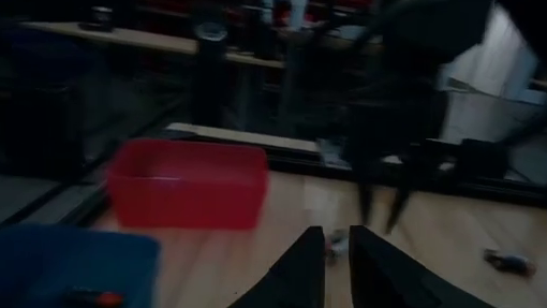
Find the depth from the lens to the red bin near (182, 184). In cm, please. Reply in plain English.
From the lens, the red bin near (182, 184) is about 39.0 cm away.

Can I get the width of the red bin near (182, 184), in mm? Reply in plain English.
The span of the red bin near (182, 184) from edge to edge is 173 mm.

